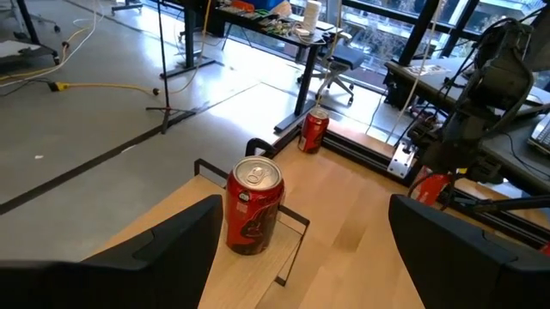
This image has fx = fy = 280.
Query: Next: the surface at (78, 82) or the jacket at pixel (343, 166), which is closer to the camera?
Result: I can't find the jacket in this picture.
Query: Along the viewing direction, how far away is the surface at (150, 37)? No need to be exact.
Result: 3.7 m
Query: How far away from the viewer does the surface at (320, 245) sit? No need to be exact.
Result: 0.6 m
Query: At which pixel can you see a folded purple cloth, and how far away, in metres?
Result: I can't spot any folded purple cloth.
